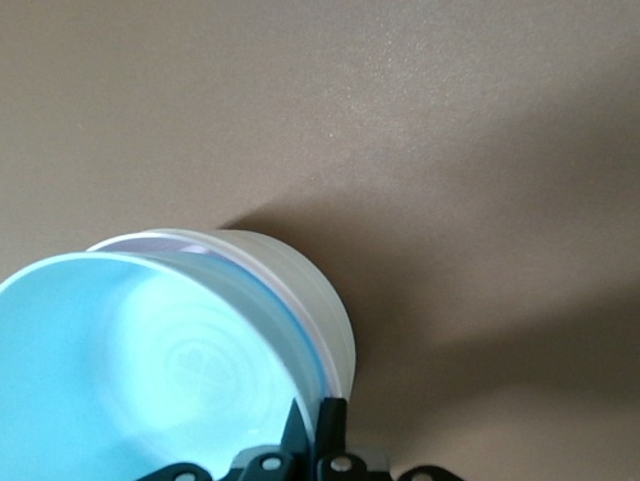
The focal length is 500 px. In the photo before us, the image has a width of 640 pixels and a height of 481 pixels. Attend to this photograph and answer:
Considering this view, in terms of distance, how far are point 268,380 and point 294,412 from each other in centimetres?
3.6

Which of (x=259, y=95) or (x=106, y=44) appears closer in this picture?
(x=259, y=95)

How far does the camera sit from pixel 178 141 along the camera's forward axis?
0.220m

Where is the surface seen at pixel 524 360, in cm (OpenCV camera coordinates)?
(7.6, 4.5, 17.9)

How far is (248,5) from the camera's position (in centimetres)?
19.3

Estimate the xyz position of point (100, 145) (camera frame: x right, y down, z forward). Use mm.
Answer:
(-102, -45, 239)

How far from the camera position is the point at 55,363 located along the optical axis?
176mm

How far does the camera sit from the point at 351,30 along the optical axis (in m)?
0.178

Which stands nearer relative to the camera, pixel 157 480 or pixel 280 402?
pixel 157 480

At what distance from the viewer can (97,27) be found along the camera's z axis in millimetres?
224

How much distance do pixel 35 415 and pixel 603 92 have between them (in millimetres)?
216

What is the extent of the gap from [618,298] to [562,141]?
0.187 ft

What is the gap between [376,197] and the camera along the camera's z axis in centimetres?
18.9

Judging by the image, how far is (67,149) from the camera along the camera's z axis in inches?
9.77

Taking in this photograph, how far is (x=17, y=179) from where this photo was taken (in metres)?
0.268

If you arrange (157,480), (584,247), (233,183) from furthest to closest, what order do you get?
(233,183) → (584,247) → (157,480)

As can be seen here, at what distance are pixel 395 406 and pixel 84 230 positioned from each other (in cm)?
17.4

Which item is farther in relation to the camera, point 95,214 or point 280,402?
point 95,214

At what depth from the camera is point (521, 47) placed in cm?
15.6

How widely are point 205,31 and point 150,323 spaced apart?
11.7 cm

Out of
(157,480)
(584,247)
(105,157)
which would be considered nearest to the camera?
(157,480)

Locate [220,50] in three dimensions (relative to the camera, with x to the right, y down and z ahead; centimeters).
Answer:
(-4.0, -7.6, 20.2)

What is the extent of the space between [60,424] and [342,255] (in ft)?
0.391
